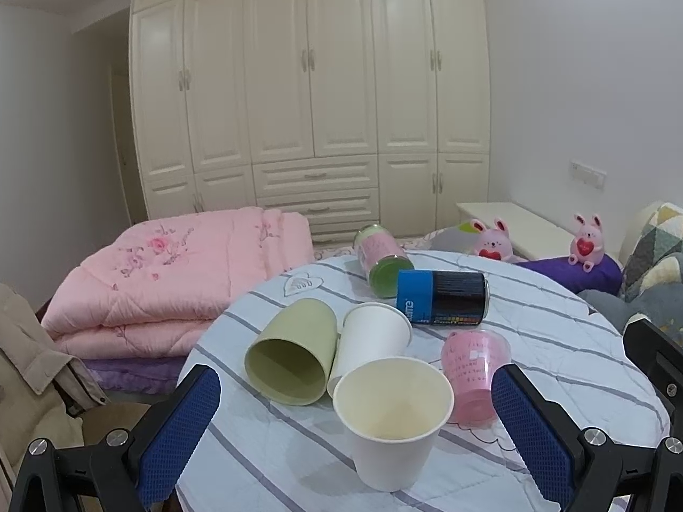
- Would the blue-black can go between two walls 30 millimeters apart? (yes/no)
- no
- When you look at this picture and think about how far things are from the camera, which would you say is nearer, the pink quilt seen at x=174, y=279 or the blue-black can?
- the blue-black can
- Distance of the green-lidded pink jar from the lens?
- 431 millimeters
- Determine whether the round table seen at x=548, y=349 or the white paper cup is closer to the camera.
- the white paper cup
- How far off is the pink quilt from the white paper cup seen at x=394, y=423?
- 835 millimeters
